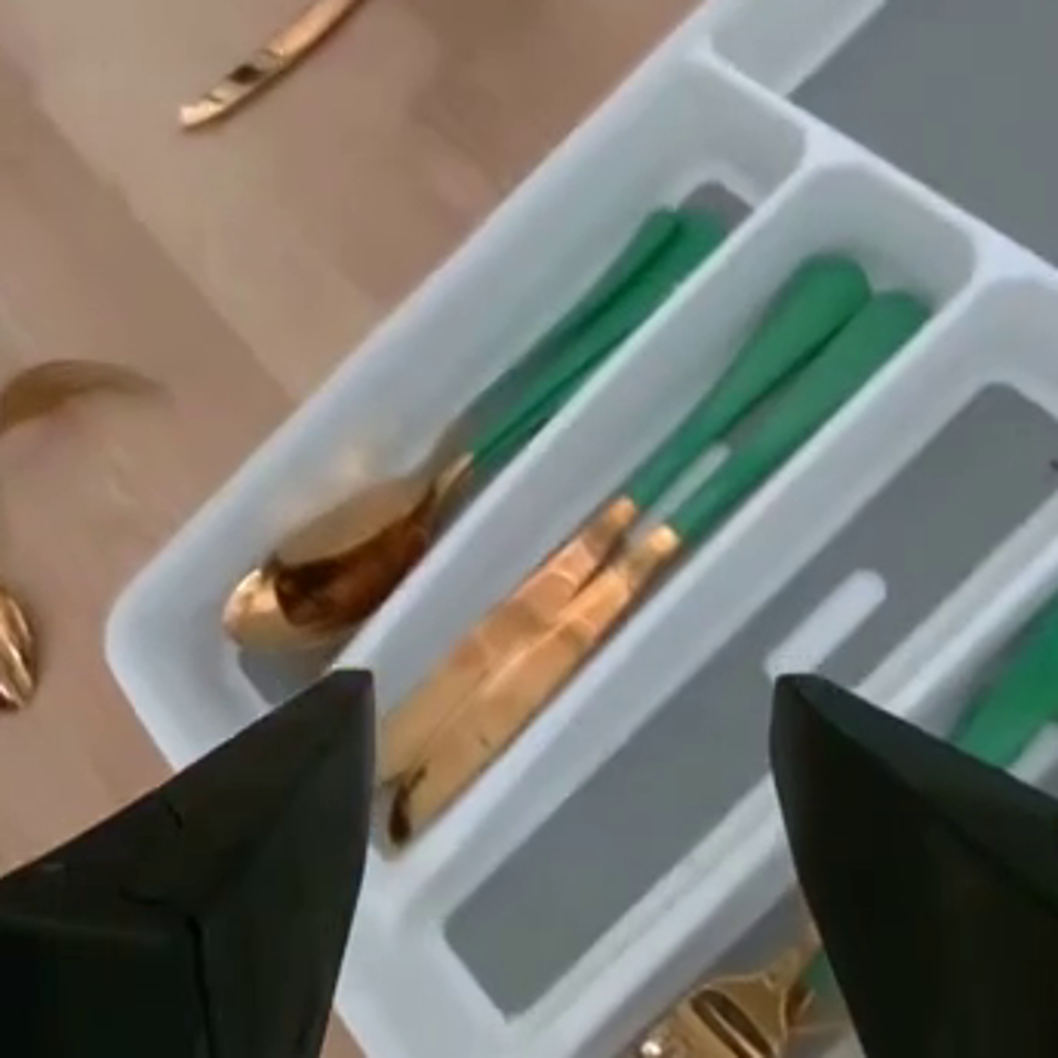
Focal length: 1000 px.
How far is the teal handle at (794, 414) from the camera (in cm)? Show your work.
Actual span ≈ 9.8 cm
Edge pixels: (678, 532), (912, 297)
Span in pixels = √((912 − 678)² + (532 − 297)²) = 332 px
Depth = focal length × actual span / span in pixels = 1000 × 9.8 / 332 = 29.5 cm
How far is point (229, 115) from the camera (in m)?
0.422
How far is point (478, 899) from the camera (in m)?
0.293
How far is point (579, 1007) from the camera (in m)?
0.265
